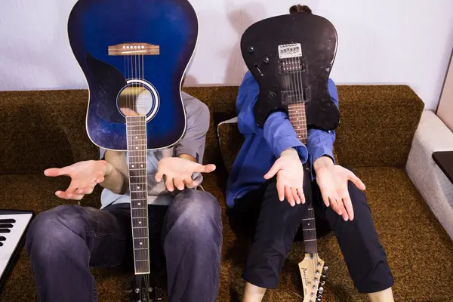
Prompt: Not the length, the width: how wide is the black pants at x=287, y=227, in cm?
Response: Probably around 34 centimetres.

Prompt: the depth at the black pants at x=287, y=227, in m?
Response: Looks like 2.15 metres.

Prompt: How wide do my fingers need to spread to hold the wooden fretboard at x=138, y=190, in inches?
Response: Best guess: 2 inches.

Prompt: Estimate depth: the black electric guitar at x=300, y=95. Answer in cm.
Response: The camera is 227 centimetres from the black electric guitar at x=300, y=95.

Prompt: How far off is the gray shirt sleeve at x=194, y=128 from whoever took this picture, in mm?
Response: It's roughly 2288 millimetres from the lens.

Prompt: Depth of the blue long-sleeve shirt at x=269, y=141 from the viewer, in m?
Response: About 2.18 metres from the camera.

